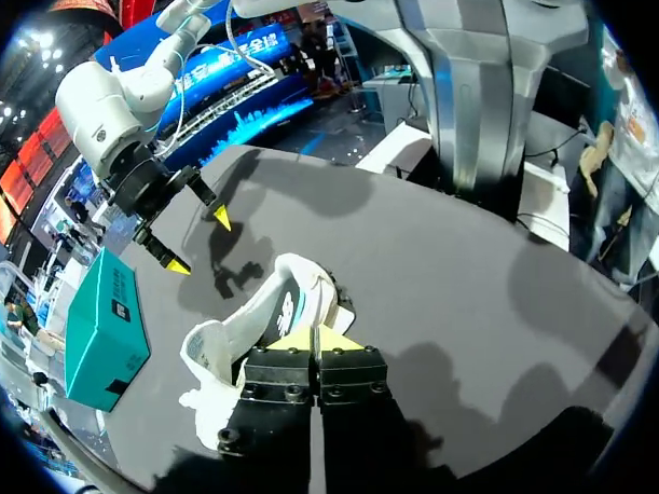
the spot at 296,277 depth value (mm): 222
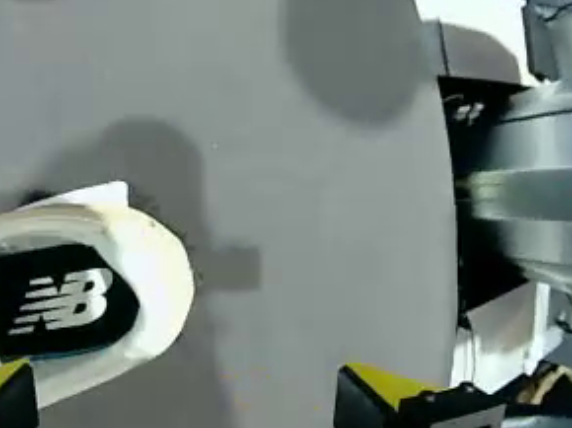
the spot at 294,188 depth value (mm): 284
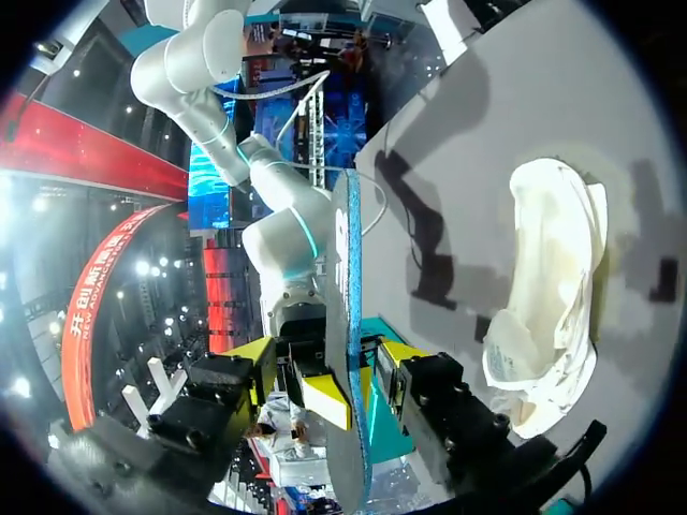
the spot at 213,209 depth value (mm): 2109
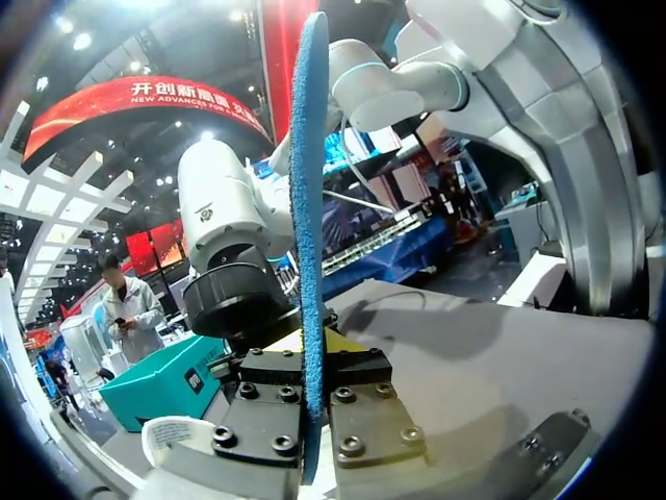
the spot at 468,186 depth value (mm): 1965
